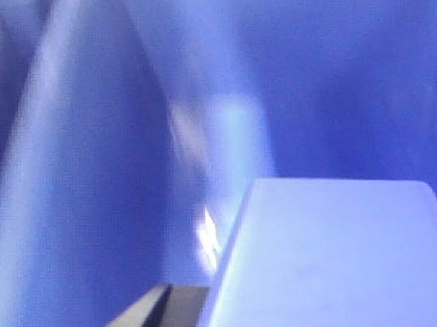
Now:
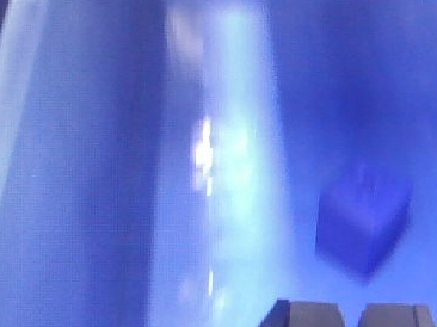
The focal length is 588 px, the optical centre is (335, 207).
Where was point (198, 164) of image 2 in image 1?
[201, 241]
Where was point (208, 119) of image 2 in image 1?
[209, 197]
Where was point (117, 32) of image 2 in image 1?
[124, 124]
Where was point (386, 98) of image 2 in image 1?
[378, 172]
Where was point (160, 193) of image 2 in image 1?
[165, 272]
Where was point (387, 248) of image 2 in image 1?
hidden
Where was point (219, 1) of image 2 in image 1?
[217, 95]
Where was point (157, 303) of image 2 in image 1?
out of view
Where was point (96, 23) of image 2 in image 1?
[105, 115]
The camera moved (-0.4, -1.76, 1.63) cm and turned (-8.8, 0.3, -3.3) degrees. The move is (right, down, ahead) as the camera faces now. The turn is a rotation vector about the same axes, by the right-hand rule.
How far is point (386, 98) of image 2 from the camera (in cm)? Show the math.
In image 1: (378, 172)
Lens distortion: small
With the camera's turn undone = (378, 172) rotated by (8.8, -0.3, 3.3) degrees = (380, 82)
Shift in y = 82 - 98 = -16 px
Pixels from centre = 82 - 207 = -125 px
Depth = (focal length × move down - pixels from centre × move ahead) / shift = (588 × (-1.76) - (-125) × 1.63) / (-16) = (-1034.88 - (-203.75)) / (-16) = -831.13 / (-16) = 51.9 cm
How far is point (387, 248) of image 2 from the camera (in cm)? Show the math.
In image 1: hidden, so can't triangulate
Depth by eye ≈ 40.1 cm
